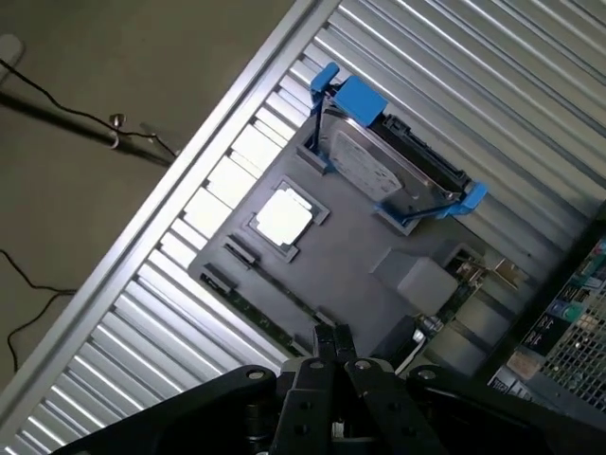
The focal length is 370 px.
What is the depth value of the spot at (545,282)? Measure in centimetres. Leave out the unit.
35.3
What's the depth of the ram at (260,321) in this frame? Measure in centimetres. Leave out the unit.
34.9
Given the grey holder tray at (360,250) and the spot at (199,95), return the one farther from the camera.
spot at (199,95)
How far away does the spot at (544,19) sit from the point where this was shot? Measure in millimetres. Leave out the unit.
365
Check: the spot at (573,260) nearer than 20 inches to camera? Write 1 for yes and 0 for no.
1
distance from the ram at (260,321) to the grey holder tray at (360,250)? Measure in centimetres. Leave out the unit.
11.6
